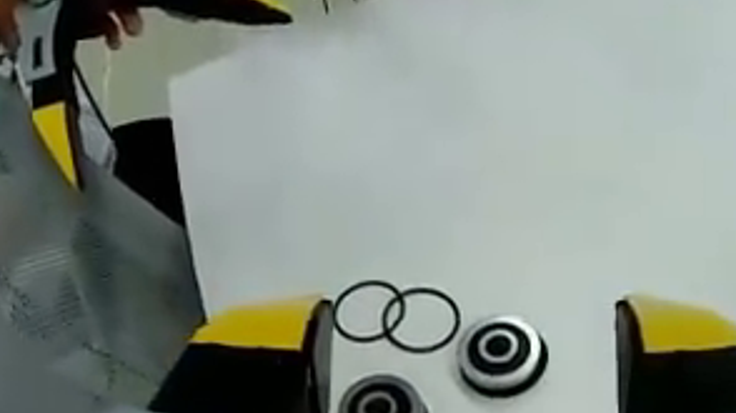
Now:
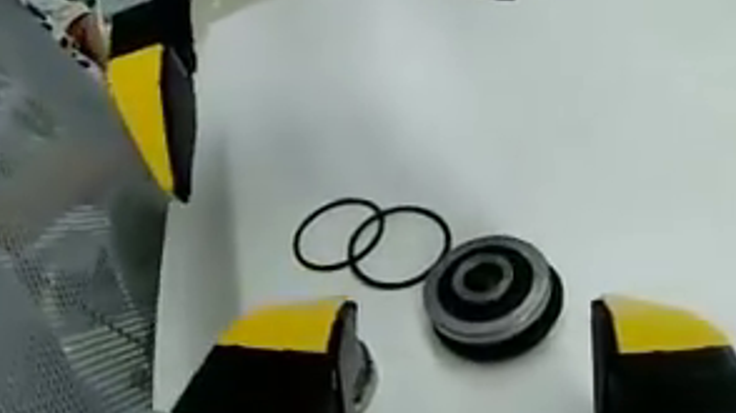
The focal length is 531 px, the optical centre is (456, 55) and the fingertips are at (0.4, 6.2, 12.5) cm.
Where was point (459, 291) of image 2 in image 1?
[484, 355]
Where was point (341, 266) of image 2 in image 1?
[379, 337]
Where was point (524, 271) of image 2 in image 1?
[523, 339]
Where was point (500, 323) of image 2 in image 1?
[515, 375]
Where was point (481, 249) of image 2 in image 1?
[492, 325]
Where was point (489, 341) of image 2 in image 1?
[508, 387]
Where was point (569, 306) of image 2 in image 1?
[557, 357]
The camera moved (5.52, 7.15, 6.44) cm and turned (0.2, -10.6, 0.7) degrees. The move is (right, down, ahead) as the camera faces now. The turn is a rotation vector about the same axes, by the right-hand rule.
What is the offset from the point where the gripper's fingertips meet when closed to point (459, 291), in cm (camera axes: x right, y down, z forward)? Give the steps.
In image 1: (484, 355)
Lens distortion: noticeable, but triangulation still works here
Corrected for the turn = (484, 355) rotated by (-0.2, 10.6, -0.7) degrees = (589, 365)
Parallax in x = 589 - 459 = 130 px
Pixels from centre = 589 - 456 = 133 px
Depth = (focal length × move right - pixels from centre × move ahead) / parallax = (531 × 5.52 - 133 × 6.44) / 130 = (2931.12 - 856.52) / 130 = 2074.6 / 130 = 16.0 cm
Right of the camera ≈ 0.1 cm
Down from the camera ≈ 7.6 cm
From the fingertips = (right, down, depth) - fingertips = (0.1, 7.6, 16.0) - (0.4, 6.2, 12.5) = (-0.3, 1.4, 3.5) cm
Between the fingers? no
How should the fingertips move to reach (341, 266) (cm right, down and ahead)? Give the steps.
In image 1: (379, 337)
Lens distortion: noticeable, but triangulation still works here
Corrected for the turn = (379, 337) rotated by (-0.2, 10.6, -0.7) degrees = (481, 337)
Parallax in x = 481 - 341 = 140 px
Pixels from centre = 481 - 456 = 25 px
Depth = (focal length × move right - pixels from centre × move ahead) / parallax = (531 × 5.52 - 25 × 6.44) / 140 = (2931.12 - 161) / 140 = 2770.12 / 140 = 19.8 cm
Right of the camera ≈ -4.6 cm
Down from the camera ≈ 8.5 cm
From the fingertips = (right, down, depth) - fingertips = (-4.6, 8.5, 19.8) - (0.4, 6.2, 12.5) = (-5.0, 2.3, 7.3) cm
Between the fingers? no
